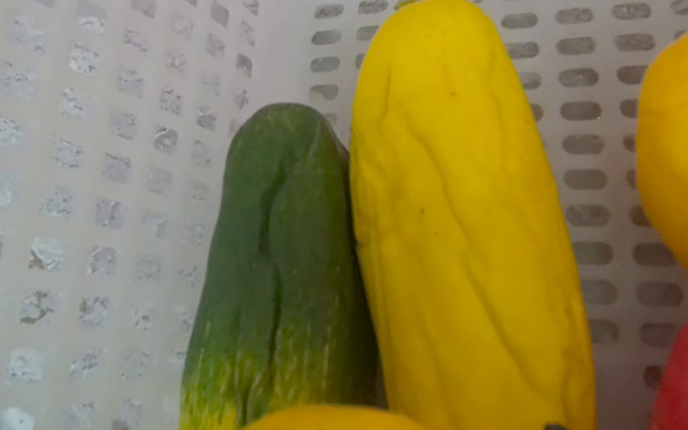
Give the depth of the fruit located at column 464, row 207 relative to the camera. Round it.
12cm
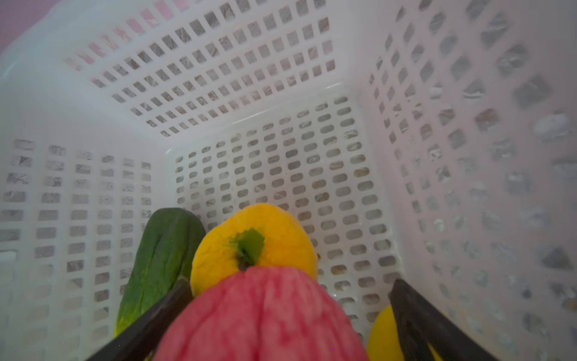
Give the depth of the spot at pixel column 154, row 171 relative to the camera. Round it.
19cm
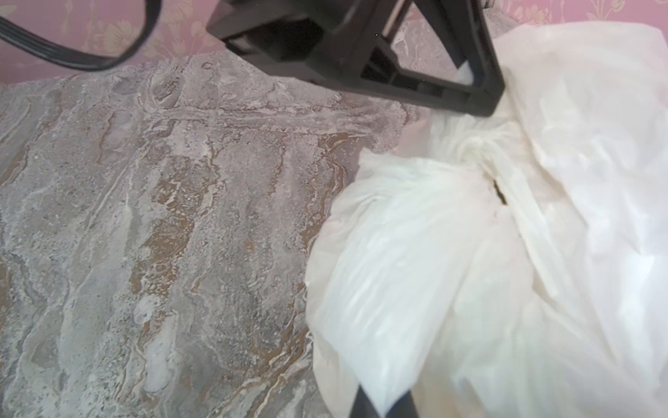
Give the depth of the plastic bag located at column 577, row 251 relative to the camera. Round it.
9cm
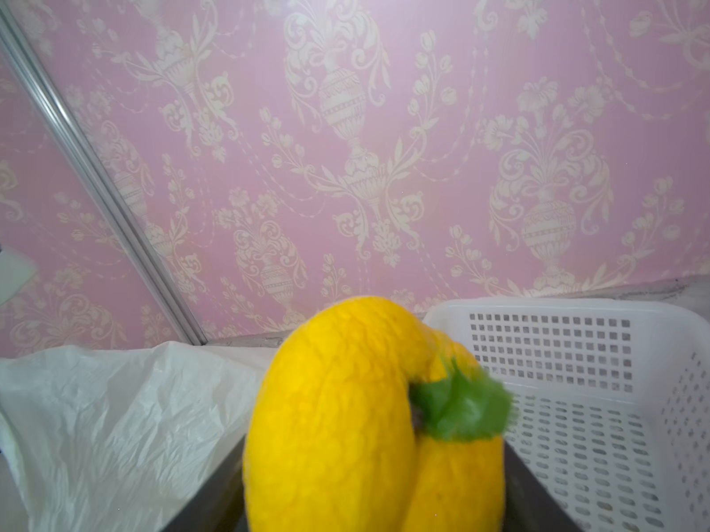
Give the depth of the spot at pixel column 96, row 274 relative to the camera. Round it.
69cm
